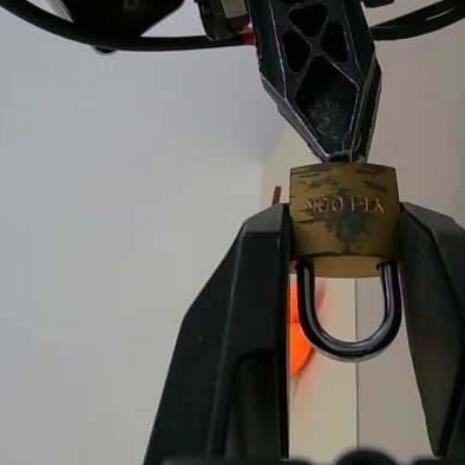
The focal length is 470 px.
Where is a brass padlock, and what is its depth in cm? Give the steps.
Position in the image: (345, 207)
Opposite edges: (344, 163), (344, 277)
Size in pixels = 277 − 163 = 114 px
Physical size ≈ 2.5 cm
Depth = focal length × physical size ÷ size in pixels = 470 × 2.5 ÷ 114 = 10.3 cm
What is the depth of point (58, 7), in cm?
15.4
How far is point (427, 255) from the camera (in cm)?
7.7
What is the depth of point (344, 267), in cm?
9.7
